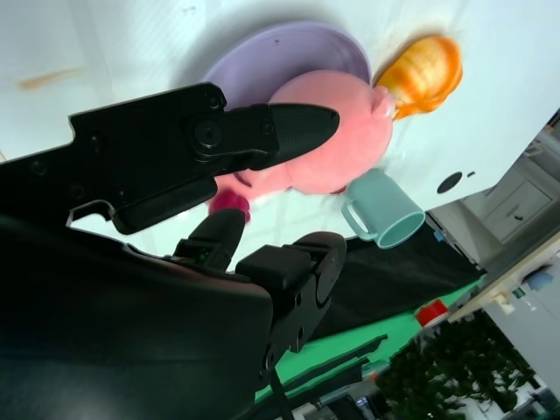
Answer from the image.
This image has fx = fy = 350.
Of the spot at pixel (509, 14) and the plate at (289, 52), which one is farther from the camera?
[A] the plate at (289, 52) [B] the spot at pixel (509, 14)

[B]

which is nearer, the doll at (337, 149) or the spot at pixel (457, 337)
[A] the doll at (337, 149) [B] the spot at pixel (457, 337)

[A]

Need to know the nearer one: the spot at pixel (199, 14) or the spot at pixel (356, 45).
[A] the spot at pixel (356, 45) [B] the spot at pixel (199, 14)

[B]

